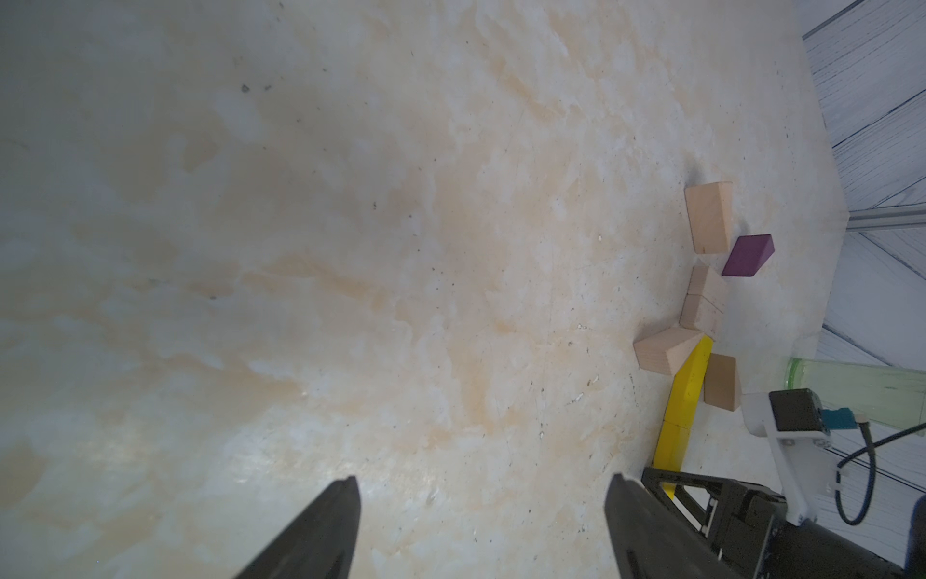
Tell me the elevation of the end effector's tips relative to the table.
83 mm
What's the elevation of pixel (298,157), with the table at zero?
0 mm
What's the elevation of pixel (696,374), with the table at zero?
18 mm
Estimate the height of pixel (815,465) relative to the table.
105 mm
